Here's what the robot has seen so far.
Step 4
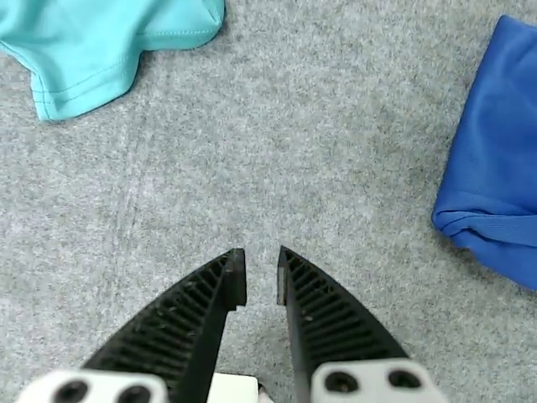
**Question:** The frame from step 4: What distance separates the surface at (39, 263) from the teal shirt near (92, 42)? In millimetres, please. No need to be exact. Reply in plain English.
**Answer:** 157 millimeters or so.

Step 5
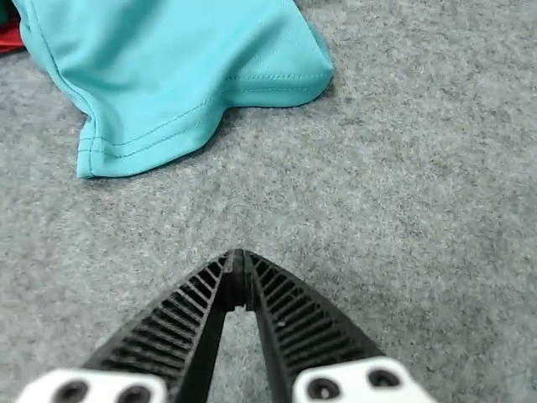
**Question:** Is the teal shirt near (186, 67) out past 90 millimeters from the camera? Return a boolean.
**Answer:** true

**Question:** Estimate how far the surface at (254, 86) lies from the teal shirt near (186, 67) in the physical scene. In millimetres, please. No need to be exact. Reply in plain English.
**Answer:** Roughly 36 millimeters in a straight line.

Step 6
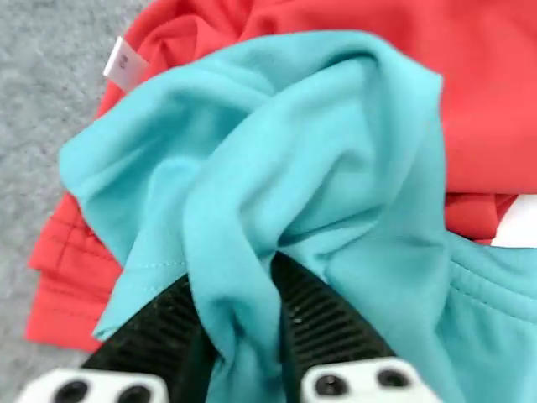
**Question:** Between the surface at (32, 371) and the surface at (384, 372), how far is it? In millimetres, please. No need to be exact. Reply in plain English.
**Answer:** They're about 114 millimeters apart.

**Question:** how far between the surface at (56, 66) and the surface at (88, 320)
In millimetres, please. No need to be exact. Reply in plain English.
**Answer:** Estimated: 86 millimeters.

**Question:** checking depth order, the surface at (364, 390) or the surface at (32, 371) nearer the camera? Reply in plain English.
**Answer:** The surface at (364, 390), by the look of it.

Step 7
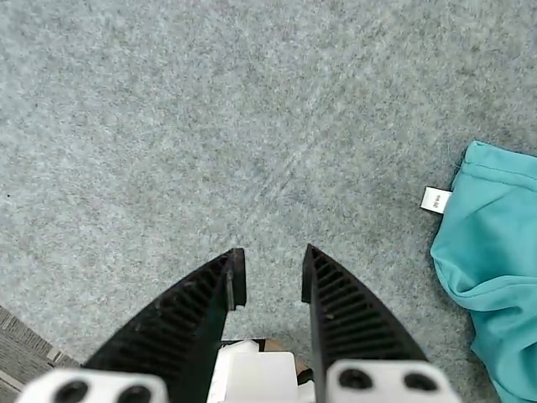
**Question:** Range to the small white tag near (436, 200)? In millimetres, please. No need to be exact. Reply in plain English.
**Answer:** Depth: 238 millimeters.

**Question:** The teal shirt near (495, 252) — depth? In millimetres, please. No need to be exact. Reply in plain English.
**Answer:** That's 227 millimeters.

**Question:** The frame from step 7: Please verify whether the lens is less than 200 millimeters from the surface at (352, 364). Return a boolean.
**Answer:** true

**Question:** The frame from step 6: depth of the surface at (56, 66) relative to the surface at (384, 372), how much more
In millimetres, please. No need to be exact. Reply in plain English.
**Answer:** Roughly 55 millimeters farther from the camera.

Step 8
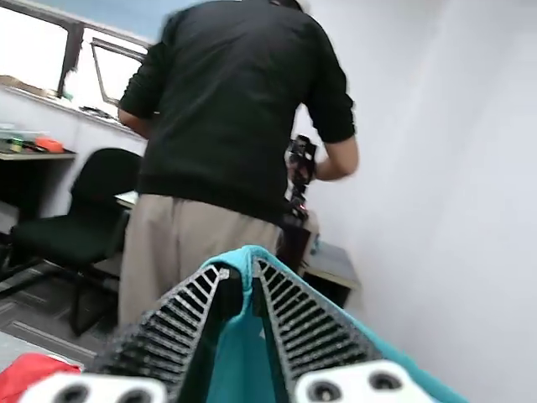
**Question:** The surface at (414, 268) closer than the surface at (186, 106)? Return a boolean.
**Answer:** false

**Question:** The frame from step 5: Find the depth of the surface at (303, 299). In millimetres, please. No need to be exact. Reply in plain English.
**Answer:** It's about 103 millimeters away.

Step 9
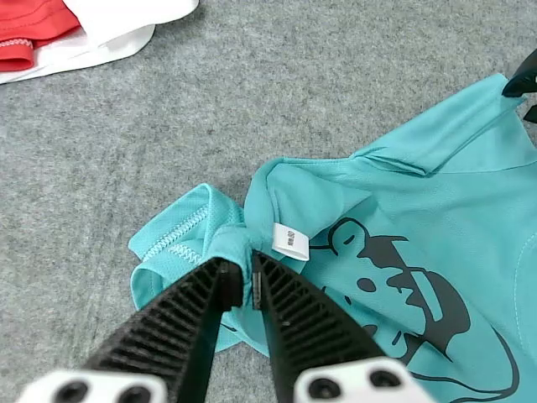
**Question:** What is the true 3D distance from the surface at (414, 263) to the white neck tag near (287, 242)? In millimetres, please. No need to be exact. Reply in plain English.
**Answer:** About 99 millimeters, straight-line.

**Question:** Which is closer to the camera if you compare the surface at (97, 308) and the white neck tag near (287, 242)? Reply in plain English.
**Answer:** The white neck tag near (287, 242) is closer.

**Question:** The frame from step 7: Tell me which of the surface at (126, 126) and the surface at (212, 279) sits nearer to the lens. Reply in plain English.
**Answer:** The surface at (212, 279) is nearer the lens.

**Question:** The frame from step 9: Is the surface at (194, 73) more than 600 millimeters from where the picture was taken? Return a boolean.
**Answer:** false

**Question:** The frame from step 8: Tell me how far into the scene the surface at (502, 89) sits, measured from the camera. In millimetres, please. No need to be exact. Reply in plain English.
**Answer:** The depth is 1123 millimeters.

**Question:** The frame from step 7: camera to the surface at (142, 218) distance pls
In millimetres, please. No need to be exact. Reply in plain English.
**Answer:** Roughly 251 millimeters from the viewpoint.

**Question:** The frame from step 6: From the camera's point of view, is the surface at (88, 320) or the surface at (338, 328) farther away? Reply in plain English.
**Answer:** The surface at (88, 320) is more distant.

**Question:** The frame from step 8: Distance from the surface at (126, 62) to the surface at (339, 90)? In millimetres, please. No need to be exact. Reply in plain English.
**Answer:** Roughly 1384 millimeters in a straight line.

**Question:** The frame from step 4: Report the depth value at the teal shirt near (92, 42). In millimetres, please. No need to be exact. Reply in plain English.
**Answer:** Roughly 238 millimeters from the viewpoint.

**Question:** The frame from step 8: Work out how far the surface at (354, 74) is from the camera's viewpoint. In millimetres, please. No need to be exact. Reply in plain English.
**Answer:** About 1518 millimeters.

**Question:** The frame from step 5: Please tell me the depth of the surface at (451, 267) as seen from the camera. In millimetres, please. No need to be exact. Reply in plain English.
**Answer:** I'd say 163 millimeters.

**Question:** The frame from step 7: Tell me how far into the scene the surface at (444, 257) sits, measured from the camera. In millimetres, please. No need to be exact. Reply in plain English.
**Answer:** The surface at (444, 257) sits about 241 millimeters away.

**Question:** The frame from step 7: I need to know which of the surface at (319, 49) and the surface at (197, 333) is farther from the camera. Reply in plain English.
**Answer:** The more distant is the surface at (319, 49).

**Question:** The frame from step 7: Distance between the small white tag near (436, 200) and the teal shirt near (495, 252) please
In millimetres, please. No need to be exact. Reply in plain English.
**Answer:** That's roughly 44 millimeters.

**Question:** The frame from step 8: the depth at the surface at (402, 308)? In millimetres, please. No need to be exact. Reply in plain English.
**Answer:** Maybe 1257 millimeters.

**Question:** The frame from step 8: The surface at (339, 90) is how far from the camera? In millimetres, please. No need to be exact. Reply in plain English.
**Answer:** It's roughly 825 millimeters from the lens.

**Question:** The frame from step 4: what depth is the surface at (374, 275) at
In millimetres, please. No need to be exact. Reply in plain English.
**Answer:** Approximately 275 millimeters.

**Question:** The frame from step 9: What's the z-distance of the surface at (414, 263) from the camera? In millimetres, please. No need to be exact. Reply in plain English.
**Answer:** Estimated at 225 millimeters.

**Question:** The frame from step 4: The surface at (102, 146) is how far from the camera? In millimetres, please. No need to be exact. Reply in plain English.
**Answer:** Somewhere near 261 millimeters.

